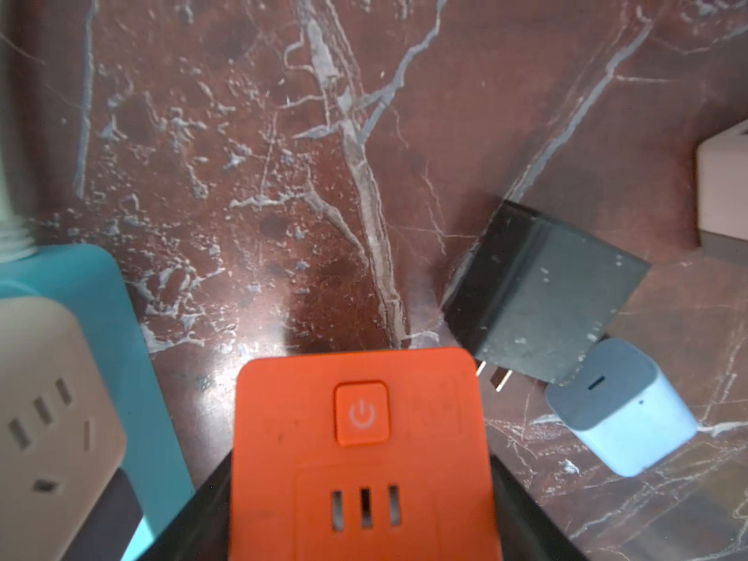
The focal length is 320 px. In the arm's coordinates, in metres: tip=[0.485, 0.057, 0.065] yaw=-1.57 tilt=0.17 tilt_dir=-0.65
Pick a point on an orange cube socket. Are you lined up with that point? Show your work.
Orange cube socket: at (360, 436)
Going straight down, the gripper lands at: (350, 361)
Error right in the picture ≈ -0.002 m
Error up in the picture ≈ 0.023 m (as if seen from straight overhead; perspective puts the point's pixel below the landing spot)
Picture right, in the arm's axes = (cos(yaw), sin(yaw)) = (cos(-1.57), sin(-1.57)) = (0.001, -1.000)
Picture up, in the arm's axes = (-sin(yaw), cos(yaw)) = (1.000, 0.001)
Move = error right · picture right + error up · picture up = -0.002 · (0.001, -1.000) + 0.023 · (1.000, 0.001) = (0.023, 0.002) m
Target = tip + move = (0.485, 0.057) + (0.023, 0.002) = (0.508, 0.059) m
Distance to move = √(0.023² + 0.002²) = 0.023 m
Lined up (within 0.02 m)? 0.023 ≥ 0.02, so no
